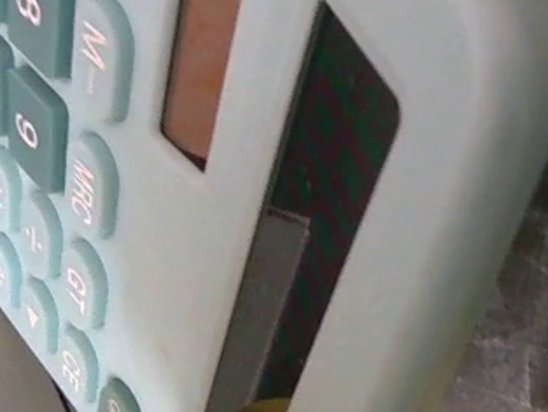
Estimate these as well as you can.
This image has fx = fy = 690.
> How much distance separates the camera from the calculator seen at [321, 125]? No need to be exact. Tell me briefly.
Roughly 64 mm.
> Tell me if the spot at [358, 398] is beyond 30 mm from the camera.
Yes
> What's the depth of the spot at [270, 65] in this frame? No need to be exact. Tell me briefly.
The depth is 69 mm.
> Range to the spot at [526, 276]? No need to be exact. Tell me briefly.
91 mm from the camera.
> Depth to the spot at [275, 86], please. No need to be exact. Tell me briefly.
It's 69 mm away.
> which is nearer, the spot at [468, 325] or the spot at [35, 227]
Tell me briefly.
The spot at [468, 325] is nearer.
